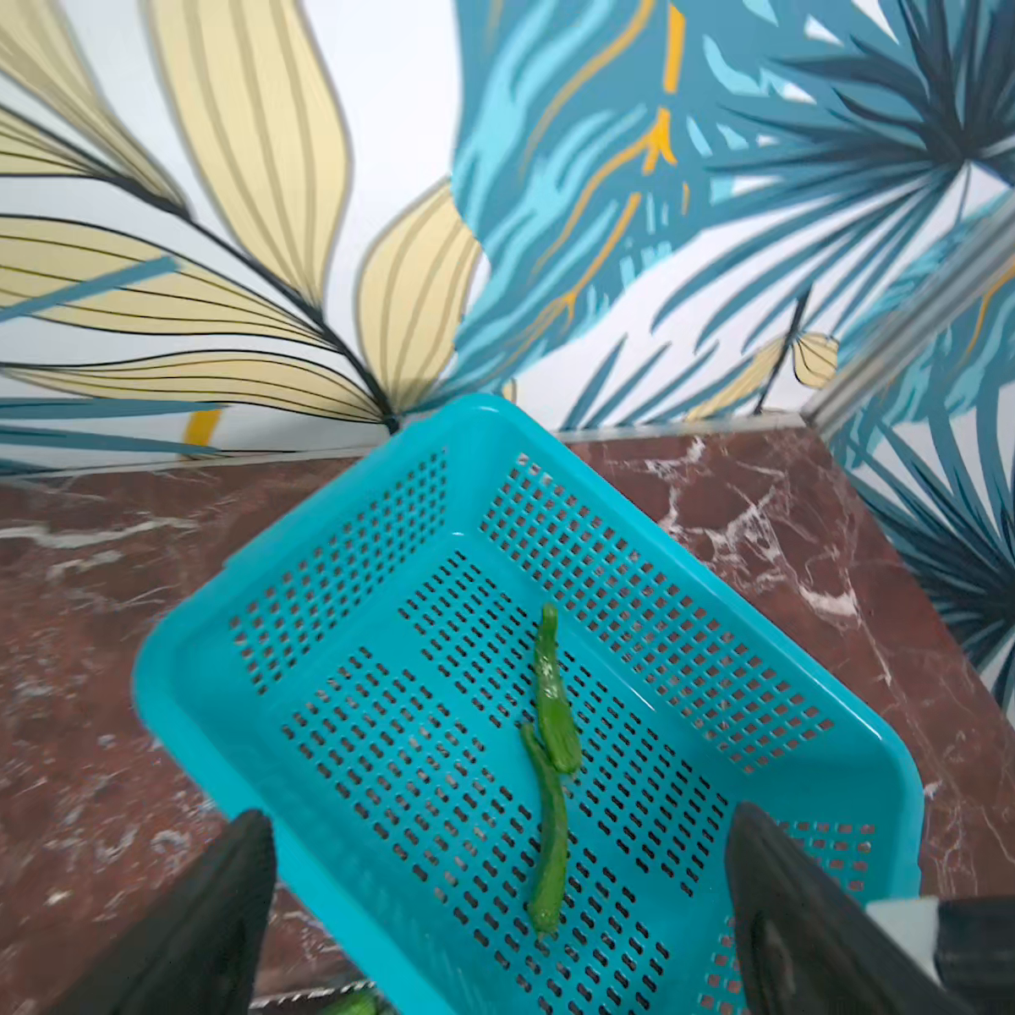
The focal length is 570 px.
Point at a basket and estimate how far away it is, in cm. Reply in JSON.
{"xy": [337, 563], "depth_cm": 33.0}
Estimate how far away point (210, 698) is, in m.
0.280
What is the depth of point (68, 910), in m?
0.272
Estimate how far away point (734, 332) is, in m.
0.546
